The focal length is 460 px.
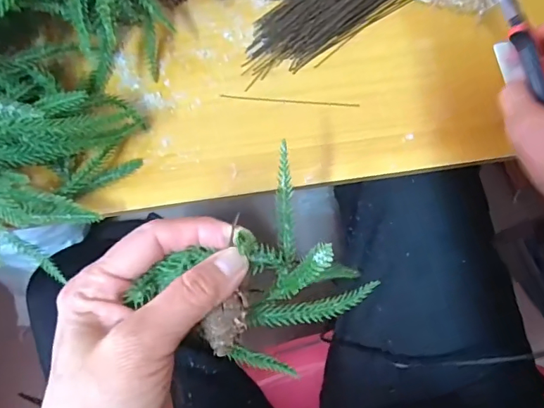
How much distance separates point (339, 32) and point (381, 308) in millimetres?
221

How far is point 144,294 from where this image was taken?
0.211m

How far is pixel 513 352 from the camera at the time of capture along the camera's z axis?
361mm

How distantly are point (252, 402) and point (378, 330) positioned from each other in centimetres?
14.1

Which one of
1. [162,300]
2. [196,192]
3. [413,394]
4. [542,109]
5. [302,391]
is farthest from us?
[302,391]

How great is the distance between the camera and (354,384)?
1.279 feet

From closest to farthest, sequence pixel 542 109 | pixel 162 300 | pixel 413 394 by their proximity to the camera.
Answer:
pixel 162 300
pixel 542 109
pixel 413 394

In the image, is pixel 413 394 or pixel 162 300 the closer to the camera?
pixel 162 300

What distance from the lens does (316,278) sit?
0.280 m

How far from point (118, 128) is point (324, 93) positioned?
0.477 feet

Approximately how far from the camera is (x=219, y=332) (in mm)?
214

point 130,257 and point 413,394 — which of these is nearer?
point 130,257

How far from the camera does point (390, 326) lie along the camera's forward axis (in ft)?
1.221

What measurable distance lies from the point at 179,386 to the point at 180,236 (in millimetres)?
242

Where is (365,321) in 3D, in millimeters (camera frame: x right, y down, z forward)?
(80, 101, 388)

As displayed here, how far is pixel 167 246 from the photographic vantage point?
0.214 meters

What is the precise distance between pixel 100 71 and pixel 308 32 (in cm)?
15.2

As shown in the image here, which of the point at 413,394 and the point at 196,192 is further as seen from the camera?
the point at 413,394

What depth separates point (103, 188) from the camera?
32.5cm

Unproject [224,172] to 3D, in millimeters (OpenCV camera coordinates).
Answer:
(-33, -22, 323)

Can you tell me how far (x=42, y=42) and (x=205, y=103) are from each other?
12.8 centimetres

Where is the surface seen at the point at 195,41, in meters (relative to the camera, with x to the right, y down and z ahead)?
(-0.056, -0.120, 0.342)

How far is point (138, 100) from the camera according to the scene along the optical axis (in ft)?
1.097
